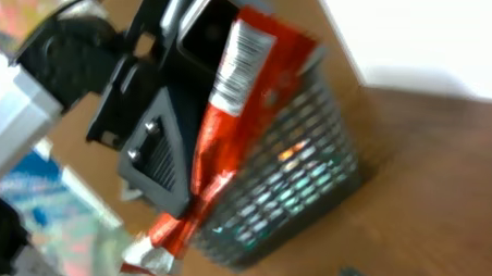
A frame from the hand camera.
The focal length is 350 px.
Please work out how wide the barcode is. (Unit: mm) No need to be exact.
14 mm.
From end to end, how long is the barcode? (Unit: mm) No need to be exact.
32 mm.
